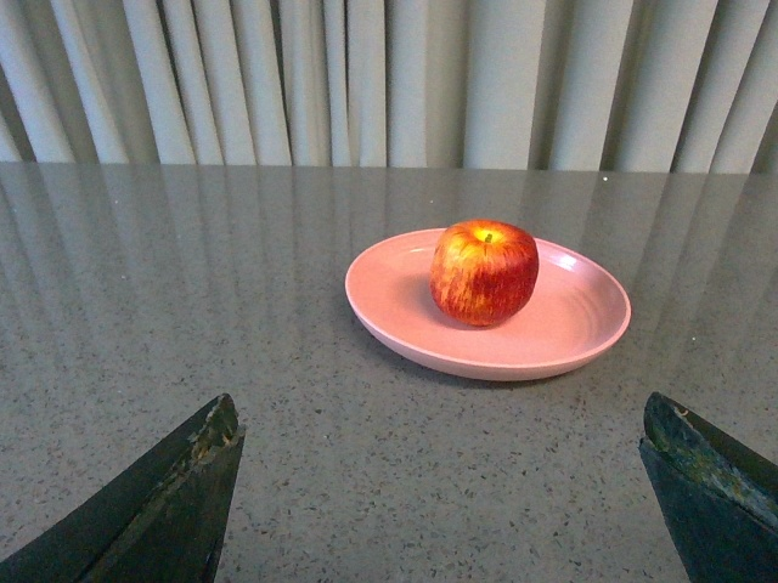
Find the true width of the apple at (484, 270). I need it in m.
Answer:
Somewhere near 0.066 meters.
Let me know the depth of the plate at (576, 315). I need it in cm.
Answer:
Maybe 34.4 centimeters.
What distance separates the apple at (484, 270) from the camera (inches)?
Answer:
I'd say 11.6 inches.
